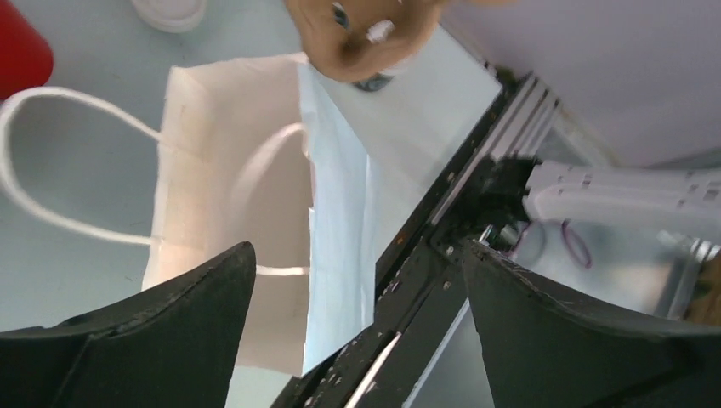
Query: How far is it from the fingertips to the brown pulp cup carrier @ [346, 57] (centimetres)? Round it. Spell it out.
Result: eighteen centimetres
